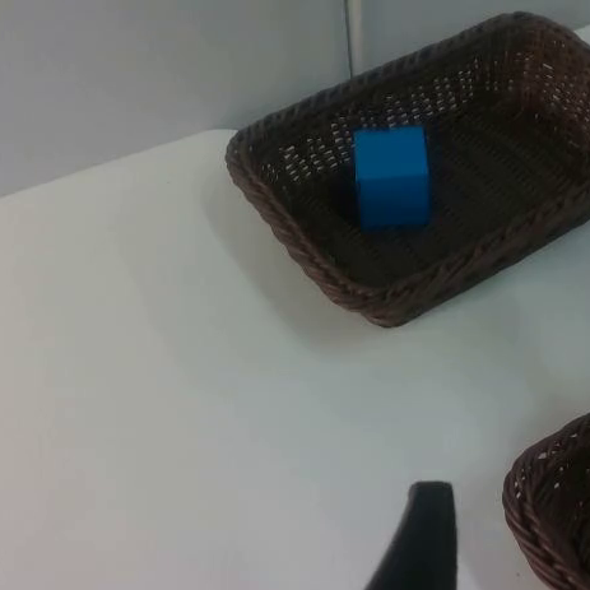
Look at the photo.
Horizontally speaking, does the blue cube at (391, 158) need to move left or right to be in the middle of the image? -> left
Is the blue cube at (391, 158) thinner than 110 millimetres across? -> yes
